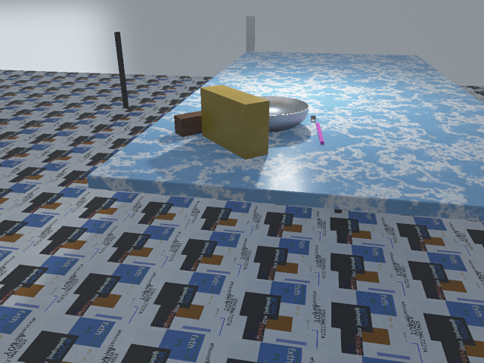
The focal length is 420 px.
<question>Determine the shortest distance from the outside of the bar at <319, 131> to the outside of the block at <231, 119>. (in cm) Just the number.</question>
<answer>14.8</answer>
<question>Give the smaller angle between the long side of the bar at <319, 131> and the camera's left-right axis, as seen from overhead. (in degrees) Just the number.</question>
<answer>85</answer>
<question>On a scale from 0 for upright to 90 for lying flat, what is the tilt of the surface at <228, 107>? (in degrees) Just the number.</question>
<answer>0</answer>
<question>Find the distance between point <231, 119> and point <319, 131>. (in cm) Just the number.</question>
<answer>27.4</answer>
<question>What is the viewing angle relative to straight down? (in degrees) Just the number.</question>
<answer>65</answer>
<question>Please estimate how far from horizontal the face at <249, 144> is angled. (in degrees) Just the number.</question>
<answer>90</answer>
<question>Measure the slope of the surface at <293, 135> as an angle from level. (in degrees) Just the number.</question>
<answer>0</answer>
